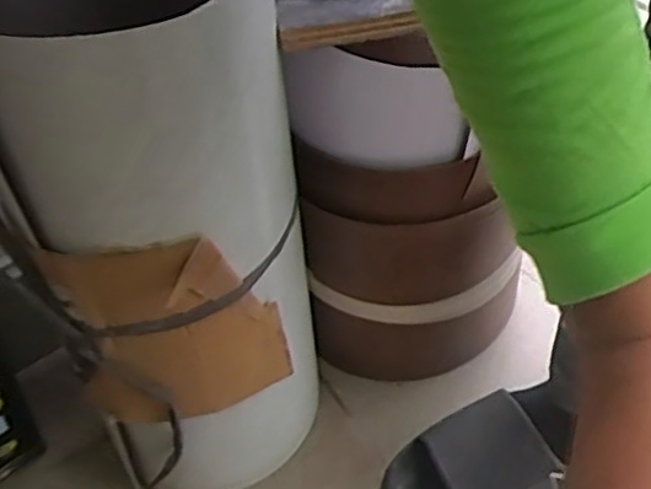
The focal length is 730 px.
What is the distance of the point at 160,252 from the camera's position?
532mm

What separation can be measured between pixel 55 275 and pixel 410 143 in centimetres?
29.6

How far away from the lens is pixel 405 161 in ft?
2.084

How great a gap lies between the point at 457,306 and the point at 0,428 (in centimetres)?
46.6

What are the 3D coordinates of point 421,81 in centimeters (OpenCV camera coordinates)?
(7.8, -13.1, 57.5)

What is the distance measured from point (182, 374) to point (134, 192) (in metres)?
0.175

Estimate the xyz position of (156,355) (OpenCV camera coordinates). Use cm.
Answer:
(-13.1, 8.6, 59.5)

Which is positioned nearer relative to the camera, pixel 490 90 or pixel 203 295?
pixel 490 90

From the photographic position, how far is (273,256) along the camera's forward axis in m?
0.609

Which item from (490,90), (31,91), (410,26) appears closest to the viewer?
(490,90)

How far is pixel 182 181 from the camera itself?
503 millimetres

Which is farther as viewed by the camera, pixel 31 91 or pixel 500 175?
pixel 31 91

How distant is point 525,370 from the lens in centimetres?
81.1

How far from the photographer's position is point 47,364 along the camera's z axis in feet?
2.767

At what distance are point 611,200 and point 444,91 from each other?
31.6 centimetres

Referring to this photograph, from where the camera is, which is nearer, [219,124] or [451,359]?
[219,124]

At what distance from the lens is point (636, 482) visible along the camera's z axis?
266 mm

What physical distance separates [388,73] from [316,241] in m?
0.190

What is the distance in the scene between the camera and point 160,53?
0.447m

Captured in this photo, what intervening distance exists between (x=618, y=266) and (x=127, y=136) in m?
0.321

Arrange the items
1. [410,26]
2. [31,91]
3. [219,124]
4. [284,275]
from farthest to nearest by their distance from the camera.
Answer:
1. [284,275]
2. [410,26]
3. [219,124]
4. [31,91]

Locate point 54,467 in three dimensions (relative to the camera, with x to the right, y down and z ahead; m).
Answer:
(-0.274, 0.226, 0.791)

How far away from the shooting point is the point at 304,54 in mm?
560
